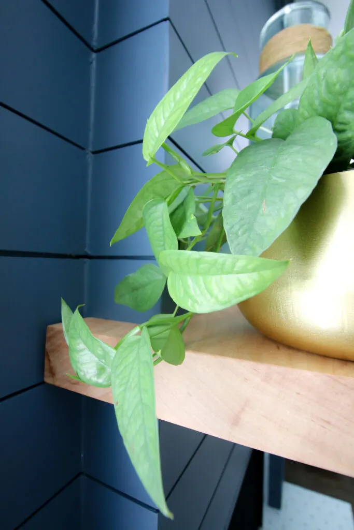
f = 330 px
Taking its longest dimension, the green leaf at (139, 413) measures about 4 inches.
